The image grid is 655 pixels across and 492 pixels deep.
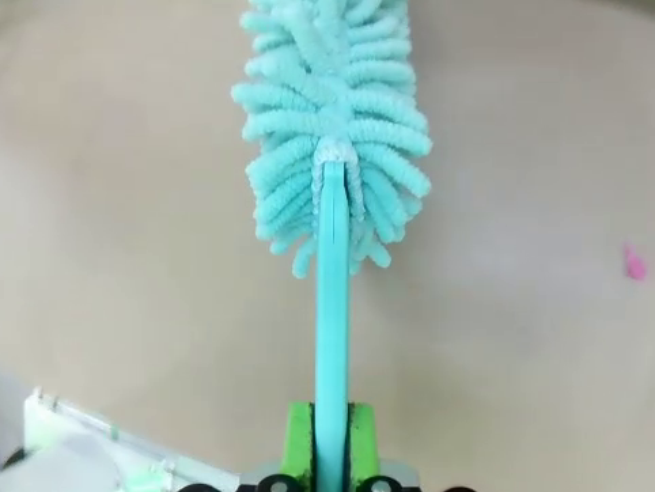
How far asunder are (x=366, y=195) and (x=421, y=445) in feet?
0.759

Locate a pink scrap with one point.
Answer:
(633, 262)

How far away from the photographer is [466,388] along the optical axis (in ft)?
1.029

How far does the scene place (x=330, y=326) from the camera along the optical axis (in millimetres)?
135

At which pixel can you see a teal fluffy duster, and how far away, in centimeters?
(332, 101), 14.3 centimeters

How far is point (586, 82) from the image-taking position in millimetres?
302

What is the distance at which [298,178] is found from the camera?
0.488 ft

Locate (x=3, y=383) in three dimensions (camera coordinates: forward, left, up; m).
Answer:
(1.519, 1.228, -0.504)

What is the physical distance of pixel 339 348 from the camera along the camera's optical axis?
13.3 centimetres

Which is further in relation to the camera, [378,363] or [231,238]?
[231,238]

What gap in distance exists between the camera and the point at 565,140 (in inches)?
12.01

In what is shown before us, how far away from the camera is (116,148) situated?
15.22 inches

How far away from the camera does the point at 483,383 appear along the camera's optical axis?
1.021ft

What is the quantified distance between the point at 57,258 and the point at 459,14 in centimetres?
39.3

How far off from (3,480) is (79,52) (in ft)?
1.484

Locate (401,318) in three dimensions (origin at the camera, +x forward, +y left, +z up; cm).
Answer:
(32.7, -5.0, -4.9)

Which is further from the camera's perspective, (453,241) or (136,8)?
(136,8)

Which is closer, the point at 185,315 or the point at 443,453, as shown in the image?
the point at 443,453

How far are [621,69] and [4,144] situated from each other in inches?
22.01
